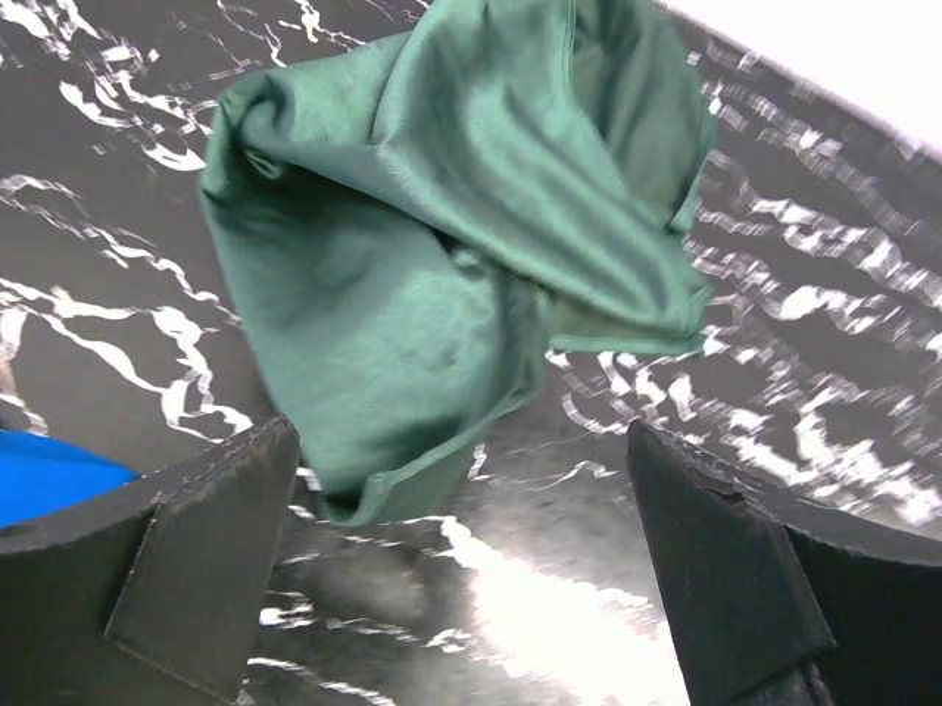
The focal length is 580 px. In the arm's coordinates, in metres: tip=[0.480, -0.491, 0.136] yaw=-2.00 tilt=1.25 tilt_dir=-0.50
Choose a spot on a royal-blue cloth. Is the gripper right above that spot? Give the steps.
Royal-blue cloth: pixel (47, 477)
Spot straight below the gripper: (437, 467)
Error right in the picture ≈ -0.139 m
Error up in the picture ≈ -0.002 m
Picture right, in the arm's axes = (cos(yaw), sin(yaw)) = (cos(-2.00), sin(-2.00)) = (-0.416, -0.909)
Picture up, in the arm's axes = (-sin(yaw), cos(yaw)) = (0.909, -0.416)
Move = error right · picture right + error up · picture up = -0.139 · (-0.416, -0.909) + (-0.002) · (0.909, -0.416) = (0.056, 0.127) m
Goal = tip + move = (0.480, -0.491) + (0.056, 0.127) = (0.536, -0.364) m
Distance to move = √(0.056² + 0.127²) = 0.139 m
Lined up (within 0.02 m)? 0.139 ≥ 0.02, so no
